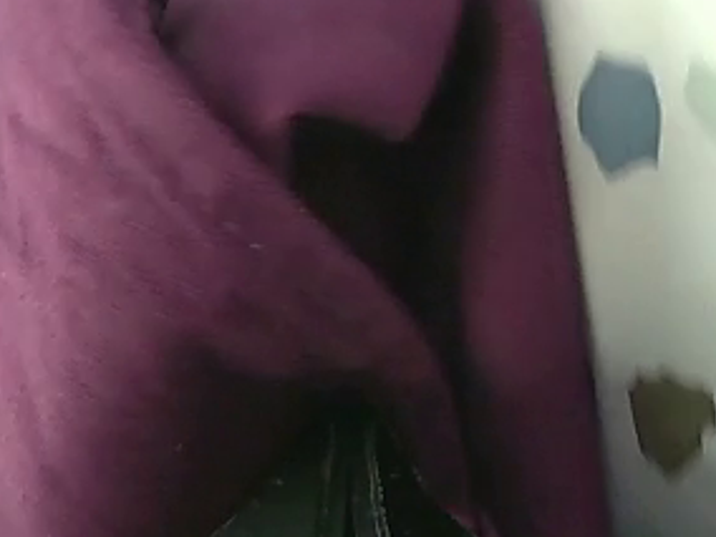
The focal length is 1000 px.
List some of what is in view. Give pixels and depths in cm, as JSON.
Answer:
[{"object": "pack", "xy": [165, 200], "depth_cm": 10.8}]

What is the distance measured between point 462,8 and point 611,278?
1.32 inches

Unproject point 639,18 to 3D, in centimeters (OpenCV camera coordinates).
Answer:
(2.5, -2.2, 8.9)

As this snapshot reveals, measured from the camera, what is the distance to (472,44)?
10.8cm

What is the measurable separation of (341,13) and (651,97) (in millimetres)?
35

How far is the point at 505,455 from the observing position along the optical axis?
0.121 metres

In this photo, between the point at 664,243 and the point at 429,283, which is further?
the point at 429,283

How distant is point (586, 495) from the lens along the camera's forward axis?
4.84 inches

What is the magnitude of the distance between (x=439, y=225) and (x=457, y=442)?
0.026m

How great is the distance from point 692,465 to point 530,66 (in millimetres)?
46

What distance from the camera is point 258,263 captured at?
0.108 m

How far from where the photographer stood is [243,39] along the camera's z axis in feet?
0.377

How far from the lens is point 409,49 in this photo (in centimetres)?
10.6

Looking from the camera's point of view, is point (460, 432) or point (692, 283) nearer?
point (692, 283)

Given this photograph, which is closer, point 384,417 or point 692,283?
point 692,283

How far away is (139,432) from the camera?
4.42 inches

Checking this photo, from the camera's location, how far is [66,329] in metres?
0.113

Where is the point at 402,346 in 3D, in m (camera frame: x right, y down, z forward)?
(0.005, 0.009, 0.112)
